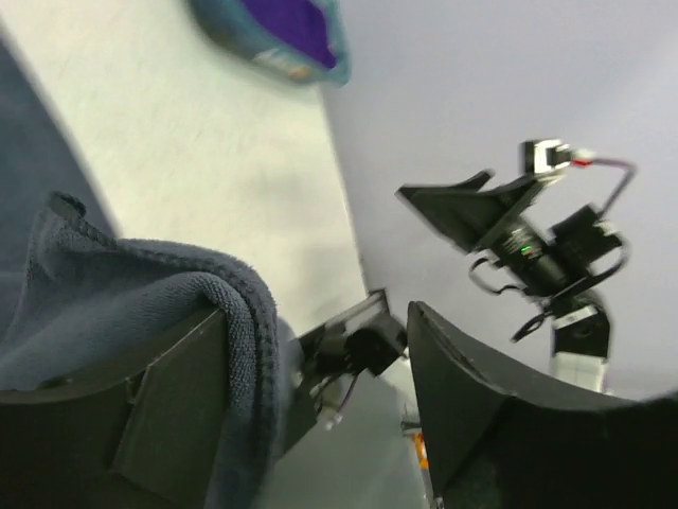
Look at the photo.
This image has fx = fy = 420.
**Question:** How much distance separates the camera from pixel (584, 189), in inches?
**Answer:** Roughly 27.6 inches.

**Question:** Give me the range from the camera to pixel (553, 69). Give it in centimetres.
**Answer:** It's about 72.5 centimetres away.

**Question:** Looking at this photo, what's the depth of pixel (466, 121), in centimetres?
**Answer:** It's about 80.5 centimetres away.

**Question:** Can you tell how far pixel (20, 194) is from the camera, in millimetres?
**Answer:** Pixel (20, 194) sits about 337 millimetres away.

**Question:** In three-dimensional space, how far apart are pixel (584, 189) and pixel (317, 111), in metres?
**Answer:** 0.506 metres or so.

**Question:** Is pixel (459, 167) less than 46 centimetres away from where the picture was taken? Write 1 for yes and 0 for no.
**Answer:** 0

